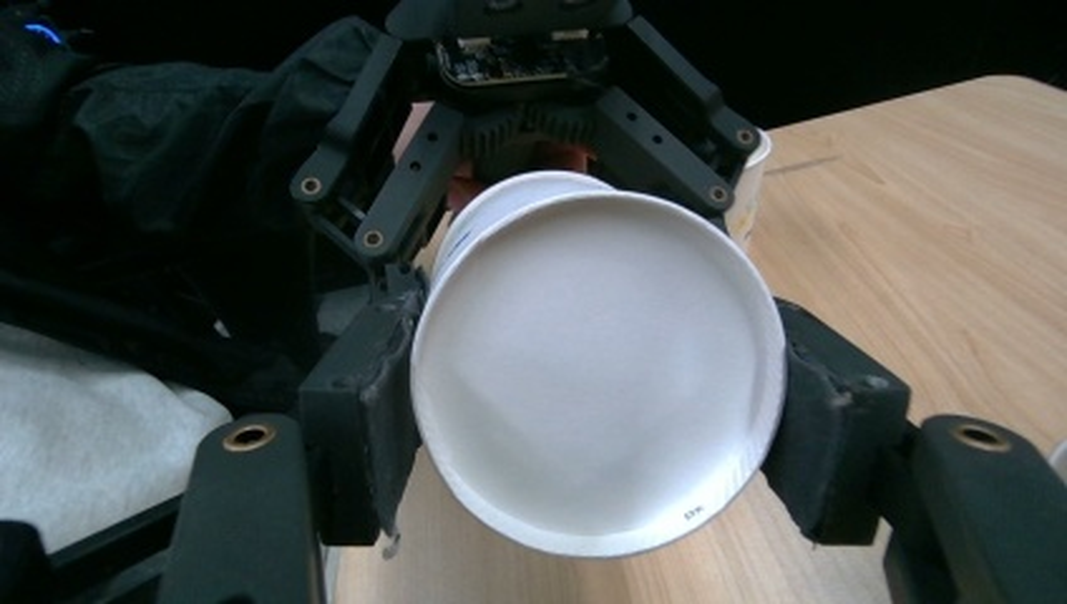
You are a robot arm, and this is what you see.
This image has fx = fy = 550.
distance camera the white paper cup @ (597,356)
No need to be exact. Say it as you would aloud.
eighty-two millimetres
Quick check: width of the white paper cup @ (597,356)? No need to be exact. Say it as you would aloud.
fifty-five millimetres
